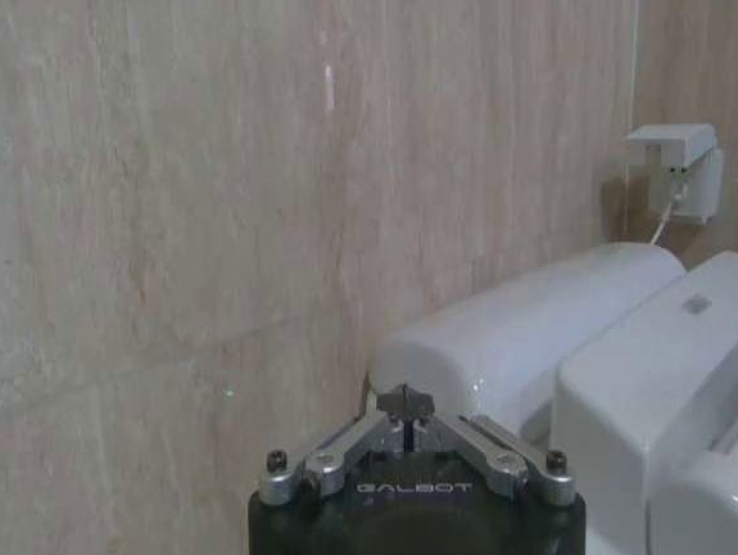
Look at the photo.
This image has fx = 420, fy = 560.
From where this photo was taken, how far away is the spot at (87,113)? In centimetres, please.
approximately 29.9 cm
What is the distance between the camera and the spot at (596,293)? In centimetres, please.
approximately 41.1 cm
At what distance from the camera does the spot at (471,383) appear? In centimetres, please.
approximately 32.0 cm
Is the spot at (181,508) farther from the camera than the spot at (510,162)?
no
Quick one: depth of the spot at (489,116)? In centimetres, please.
approximately 53.9 cm
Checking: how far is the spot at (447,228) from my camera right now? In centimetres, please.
approximately 51.3 cm
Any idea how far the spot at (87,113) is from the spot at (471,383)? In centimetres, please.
approximately 31.5 cm
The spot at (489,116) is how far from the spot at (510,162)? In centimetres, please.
approximately 6.5 cm
